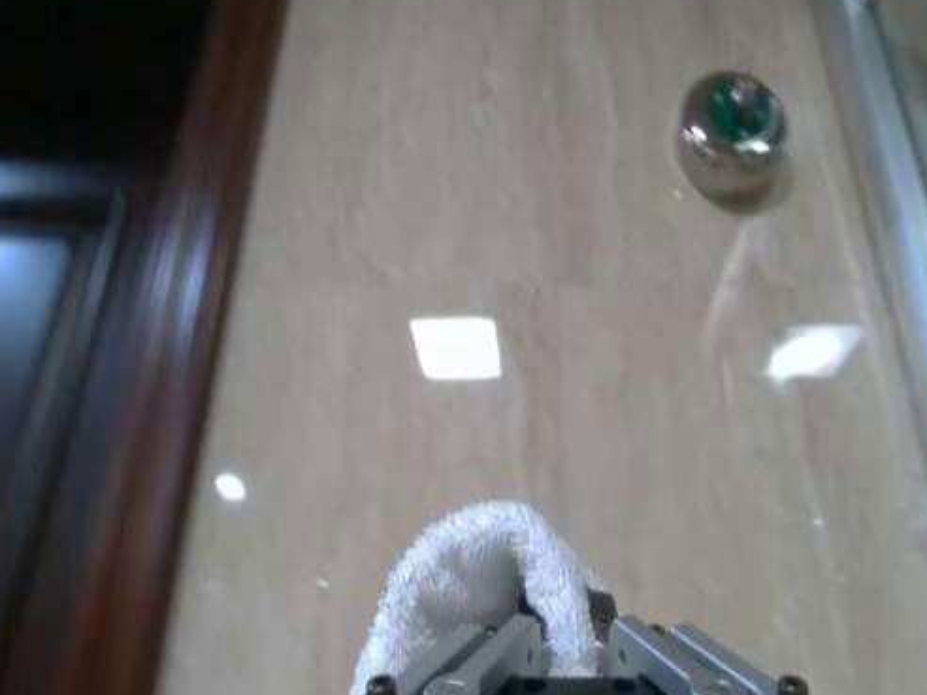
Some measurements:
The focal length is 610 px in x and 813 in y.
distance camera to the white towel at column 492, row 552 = 18.9 cm
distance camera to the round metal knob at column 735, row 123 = 52.3 cm
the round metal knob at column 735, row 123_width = 8.8 cm
